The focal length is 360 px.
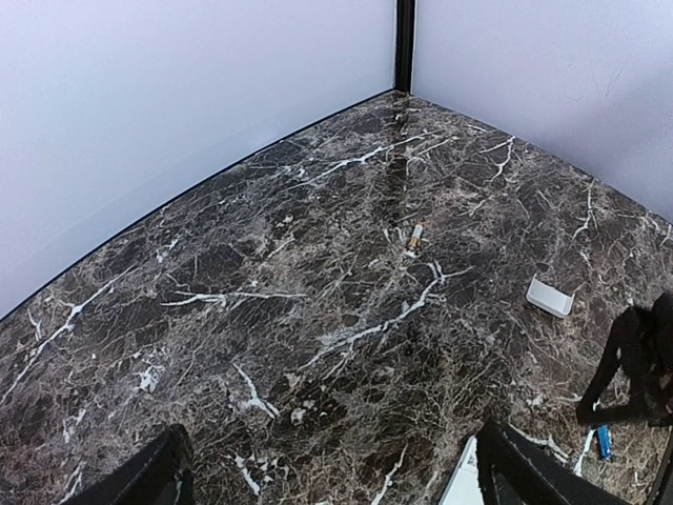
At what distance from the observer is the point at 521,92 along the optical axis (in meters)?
0.607

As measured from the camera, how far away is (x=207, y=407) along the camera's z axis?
30.4 centimetres

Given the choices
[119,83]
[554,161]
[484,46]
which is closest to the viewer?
[119,83]

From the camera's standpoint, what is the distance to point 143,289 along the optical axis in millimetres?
403

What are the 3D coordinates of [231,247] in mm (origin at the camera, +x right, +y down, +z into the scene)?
(-120, -8, 442)

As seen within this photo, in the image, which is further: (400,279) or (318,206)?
(318,206)

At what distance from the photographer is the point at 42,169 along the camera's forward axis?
1.212 ft

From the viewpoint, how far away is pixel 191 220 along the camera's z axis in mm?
482

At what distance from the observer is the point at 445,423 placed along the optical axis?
28.1cm

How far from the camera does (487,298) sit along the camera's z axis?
14.44 inches

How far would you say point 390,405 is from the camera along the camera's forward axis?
29.9 centimetres

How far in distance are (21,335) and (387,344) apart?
474 millimetres

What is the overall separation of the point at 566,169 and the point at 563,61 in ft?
0.690

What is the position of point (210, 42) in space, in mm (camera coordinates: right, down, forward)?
(-173, -314, 455)

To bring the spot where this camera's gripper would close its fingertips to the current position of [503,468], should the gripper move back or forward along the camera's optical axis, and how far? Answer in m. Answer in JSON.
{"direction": "back", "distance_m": 0.019}

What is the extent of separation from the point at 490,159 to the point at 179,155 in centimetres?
50.6

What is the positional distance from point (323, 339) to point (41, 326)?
1.233 ft

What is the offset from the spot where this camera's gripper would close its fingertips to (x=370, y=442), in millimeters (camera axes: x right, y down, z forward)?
(34, 106, 184)

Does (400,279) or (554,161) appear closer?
(400,279)

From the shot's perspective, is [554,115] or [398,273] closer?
[398,273]

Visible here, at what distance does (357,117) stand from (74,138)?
1.629 ft

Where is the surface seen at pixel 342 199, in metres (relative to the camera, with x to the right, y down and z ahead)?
(0.020, -0.075, 0.492)

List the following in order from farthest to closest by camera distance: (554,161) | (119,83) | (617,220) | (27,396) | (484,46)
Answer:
(484,46) > (554,161) > (617,220) > (119,83) > (27,396)

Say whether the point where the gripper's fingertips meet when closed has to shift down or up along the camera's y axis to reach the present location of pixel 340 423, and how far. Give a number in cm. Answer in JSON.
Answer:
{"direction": "down", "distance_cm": 9.3}

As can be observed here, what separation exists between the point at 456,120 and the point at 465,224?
1.012 feet

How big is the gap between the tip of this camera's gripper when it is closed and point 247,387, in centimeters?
24.8

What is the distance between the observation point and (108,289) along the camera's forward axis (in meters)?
0.406
